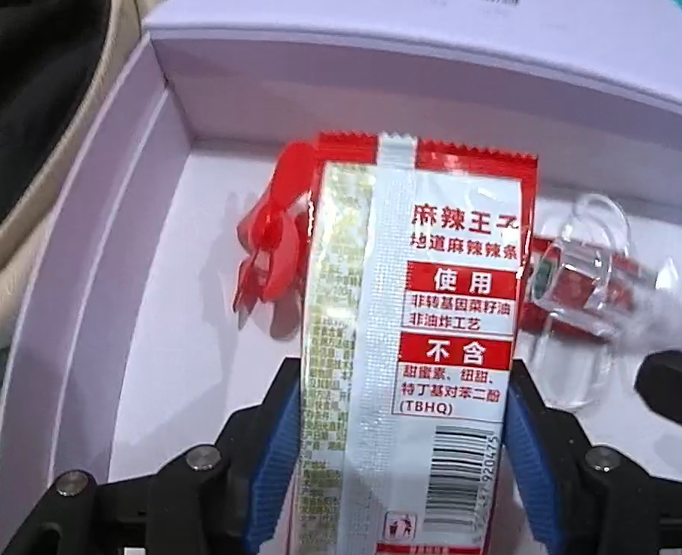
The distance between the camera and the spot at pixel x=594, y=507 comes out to 0.064 meters.
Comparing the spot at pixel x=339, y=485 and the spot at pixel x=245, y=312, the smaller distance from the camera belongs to the spot at pixel x=339, y=485.
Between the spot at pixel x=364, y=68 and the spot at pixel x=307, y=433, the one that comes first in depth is the spot at pixel x=307, y=433.
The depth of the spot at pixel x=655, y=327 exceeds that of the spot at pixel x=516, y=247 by 0.041 meters.
